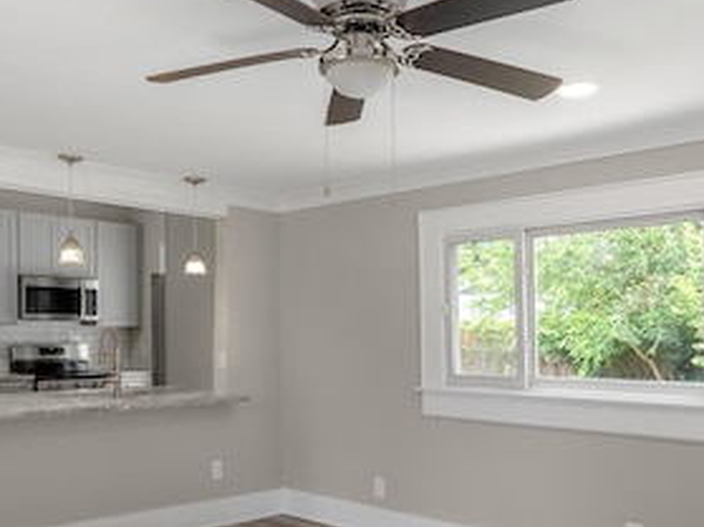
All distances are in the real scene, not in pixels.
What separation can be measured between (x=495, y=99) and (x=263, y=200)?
8.23ft

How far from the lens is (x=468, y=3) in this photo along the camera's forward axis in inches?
73.6

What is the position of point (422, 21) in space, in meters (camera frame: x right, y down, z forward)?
(0.17, -0.59, 1.99)

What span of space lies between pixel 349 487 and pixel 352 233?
5.46 ft

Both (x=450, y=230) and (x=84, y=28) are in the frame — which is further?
(x=450, y=230)

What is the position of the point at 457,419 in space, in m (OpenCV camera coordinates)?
(0.61, 0.92, 4.49)

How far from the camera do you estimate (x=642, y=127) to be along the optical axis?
3809 millimetres

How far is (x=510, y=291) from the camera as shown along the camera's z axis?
4.41 m

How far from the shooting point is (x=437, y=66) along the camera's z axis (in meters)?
2.29

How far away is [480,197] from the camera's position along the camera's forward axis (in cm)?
451

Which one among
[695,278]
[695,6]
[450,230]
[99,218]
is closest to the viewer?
[695,6]

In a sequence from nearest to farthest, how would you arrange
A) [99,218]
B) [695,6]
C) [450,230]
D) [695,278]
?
[695,6] < [695,278] < [450,230] < [99,218]

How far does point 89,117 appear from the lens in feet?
11.7

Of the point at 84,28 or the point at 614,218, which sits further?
the point at 614,218

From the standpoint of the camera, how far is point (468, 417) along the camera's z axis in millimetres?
4439

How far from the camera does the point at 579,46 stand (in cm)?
276

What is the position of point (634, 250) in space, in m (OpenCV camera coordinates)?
(1.41, -0.05, 4.00)

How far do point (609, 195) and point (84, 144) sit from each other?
2693 mm

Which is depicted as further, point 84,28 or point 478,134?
point 478,134

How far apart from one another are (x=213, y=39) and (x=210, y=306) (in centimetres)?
312

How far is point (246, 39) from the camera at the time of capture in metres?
2.63

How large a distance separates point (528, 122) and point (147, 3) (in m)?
1.94

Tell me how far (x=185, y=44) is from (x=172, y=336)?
13.1 ft
